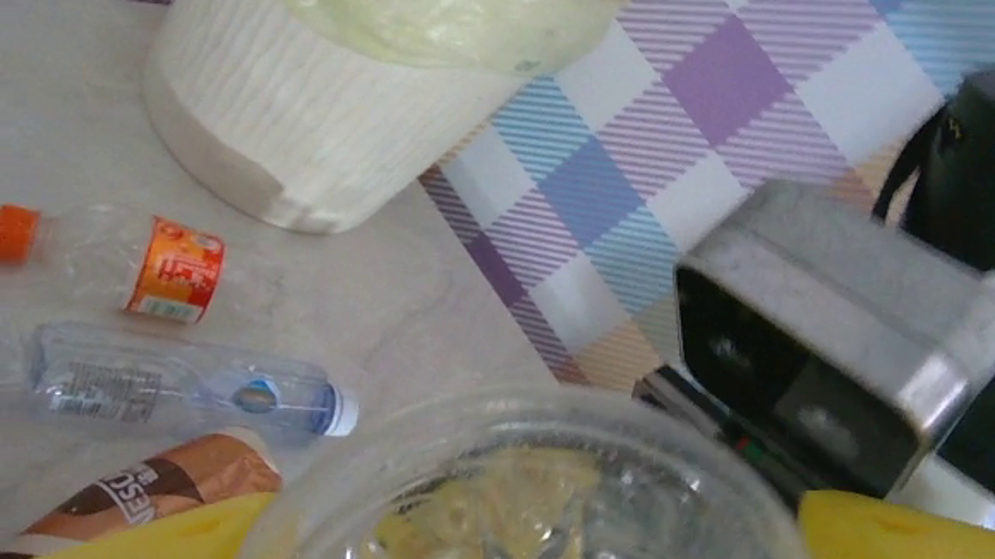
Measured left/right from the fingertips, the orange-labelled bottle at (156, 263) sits 22.1 centimeters to the left.
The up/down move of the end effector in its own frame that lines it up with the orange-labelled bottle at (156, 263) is 9.2 centimeters down.
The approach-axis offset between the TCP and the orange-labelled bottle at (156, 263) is 28.3 centimeters.
